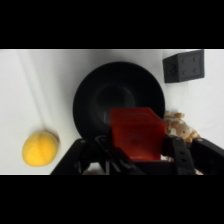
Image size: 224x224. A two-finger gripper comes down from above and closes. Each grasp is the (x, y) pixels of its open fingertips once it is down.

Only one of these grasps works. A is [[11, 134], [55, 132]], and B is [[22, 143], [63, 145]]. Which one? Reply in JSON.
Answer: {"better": "B", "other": "slips"}

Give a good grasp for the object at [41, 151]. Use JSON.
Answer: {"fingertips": [[25, 133], [59, 159]]}

